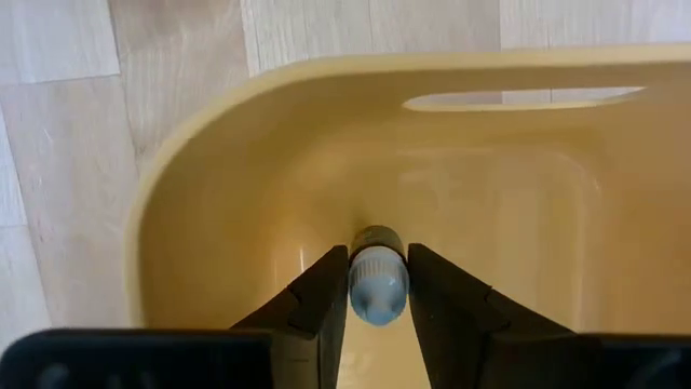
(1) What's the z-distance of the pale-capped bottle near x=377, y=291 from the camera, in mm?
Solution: 89
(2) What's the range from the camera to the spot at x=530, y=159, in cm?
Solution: 13.0
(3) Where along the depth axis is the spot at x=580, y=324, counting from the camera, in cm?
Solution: 13.7
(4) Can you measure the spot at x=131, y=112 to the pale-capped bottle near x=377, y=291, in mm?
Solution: 113
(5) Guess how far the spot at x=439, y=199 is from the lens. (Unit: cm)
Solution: 13.2
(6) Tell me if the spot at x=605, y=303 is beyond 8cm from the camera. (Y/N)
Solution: Y
